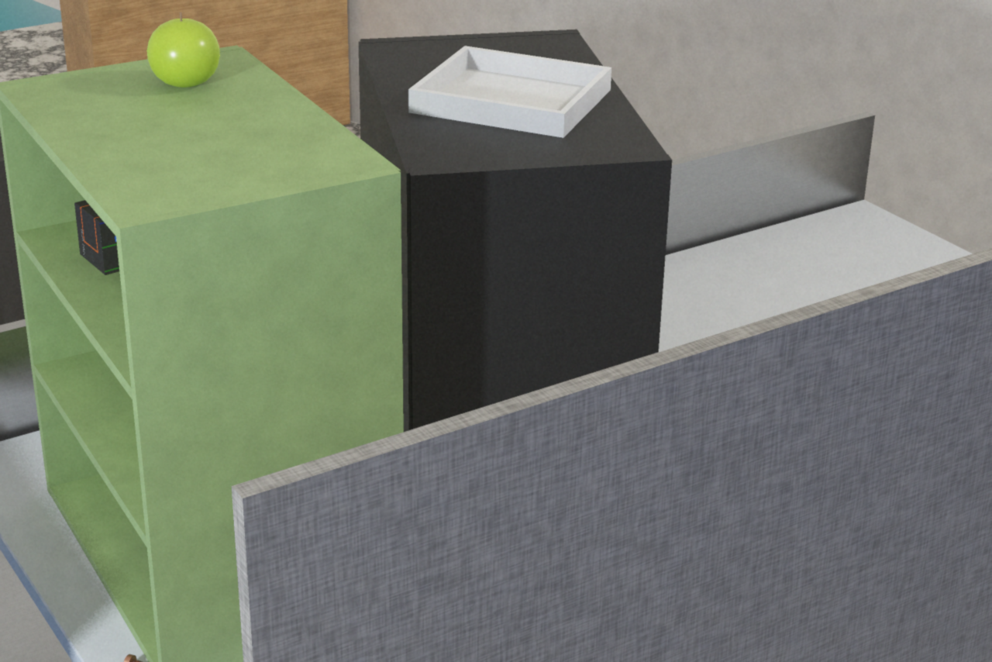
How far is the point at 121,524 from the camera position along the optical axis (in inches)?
85.25

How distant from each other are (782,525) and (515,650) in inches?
12.61

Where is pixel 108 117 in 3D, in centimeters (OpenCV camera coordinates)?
(-43.2, -23.8, 189.5)

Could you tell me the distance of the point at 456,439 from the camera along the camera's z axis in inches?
55.54

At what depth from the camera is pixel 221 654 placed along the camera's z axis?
1926 millimetres

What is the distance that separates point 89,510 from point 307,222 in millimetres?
658

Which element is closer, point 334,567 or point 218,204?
point 334,567

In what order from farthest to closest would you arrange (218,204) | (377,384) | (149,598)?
(149,598), (377,384), (218,204)

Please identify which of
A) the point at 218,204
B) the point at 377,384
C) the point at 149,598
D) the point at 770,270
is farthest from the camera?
the point at 770,270

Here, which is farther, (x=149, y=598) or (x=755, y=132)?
(x=755, y=132)

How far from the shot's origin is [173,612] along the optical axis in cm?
186.7

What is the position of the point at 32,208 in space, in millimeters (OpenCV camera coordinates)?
(-563, -149, 2058)

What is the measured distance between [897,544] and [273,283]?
722 mm

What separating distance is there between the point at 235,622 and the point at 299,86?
11.834ft

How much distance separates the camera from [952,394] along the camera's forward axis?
1.771m

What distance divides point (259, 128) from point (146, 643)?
607mm

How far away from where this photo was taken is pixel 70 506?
2.199 meters

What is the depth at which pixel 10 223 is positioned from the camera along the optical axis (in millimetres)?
3543

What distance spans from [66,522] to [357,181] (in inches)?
28.60

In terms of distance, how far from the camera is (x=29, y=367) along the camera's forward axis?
7.712ft

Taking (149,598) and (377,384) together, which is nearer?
(377,384)

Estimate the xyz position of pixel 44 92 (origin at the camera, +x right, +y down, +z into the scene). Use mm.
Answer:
(-522, -275, 1960)

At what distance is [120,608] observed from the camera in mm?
2018
